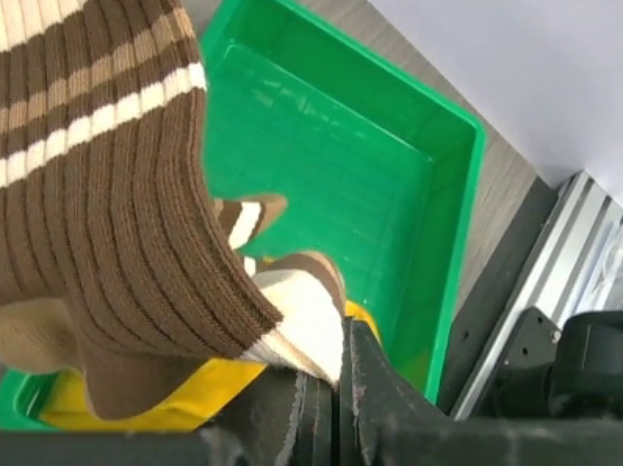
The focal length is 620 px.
Tell me the distance from the viewpoint to the striped sock seen at (82, 191).
A. 12.9 cm
B. 23.2 cm
A
Need depth of the spot at (21, 218) from the camera.
A. 13.6 cm
B. 6.2 cm
A
For the spot at (572, 380) and the spot at (583, 207), whose distance to the camera is larger?
A. the spot at (583, 207)
B. the spot at (572, 380)
A
Depth order question: does the spot at (277, 355) come after the spot at (168, 47) going away from the camera?
A. No
B. Yes
A
What's the distance from my viewpoint to the spot at (306, 138)?
A. 52.9 cm
B. 105.1 cm
C. 26.6 cm
A
Estimate depth: the spot at (556, 290).
A. 59.1 cm
B. 33.7 cm
C. 103.6 cm
A
